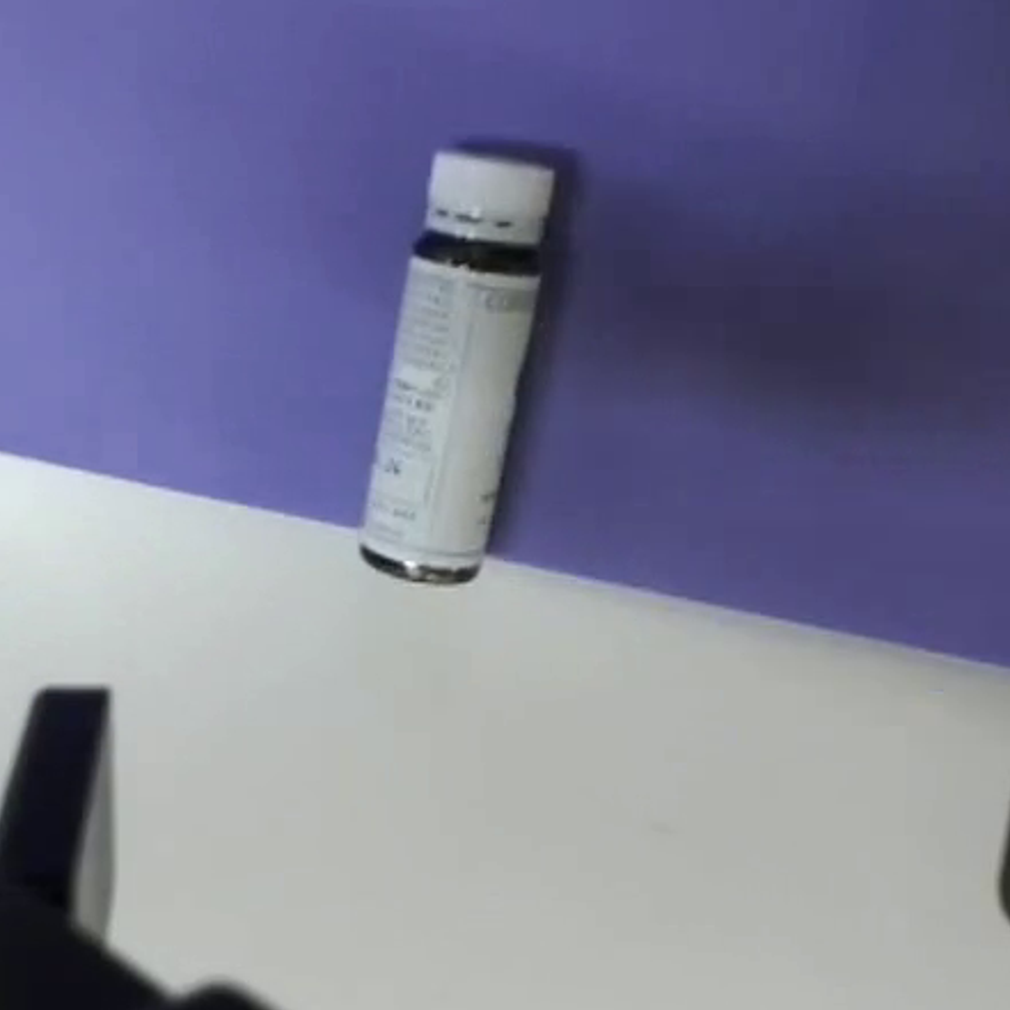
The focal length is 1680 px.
Q: Tell me how far into the scene the small white-labelled bottle at pixel column 452, row 390 sits, measured from the camera.
A: 12.3 inches
Q: how long is the small white-labelled bottle at pixel column 452, row 390 actually, not in the image
A: 3.2 inches
Q: What's the grasp width for the small white-labelled bottle at pixel column 452, row 390?
A: 1.0 inches
